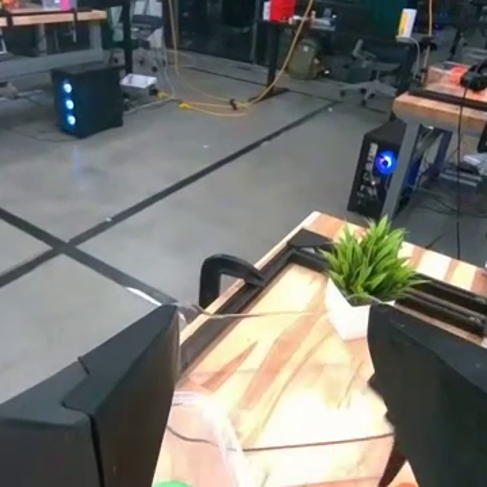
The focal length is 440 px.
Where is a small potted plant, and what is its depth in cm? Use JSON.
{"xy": [374, 276], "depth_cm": 53.1}
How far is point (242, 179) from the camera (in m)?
2.97
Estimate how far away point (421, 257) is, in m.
0.78
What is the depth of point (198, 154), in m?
3.26
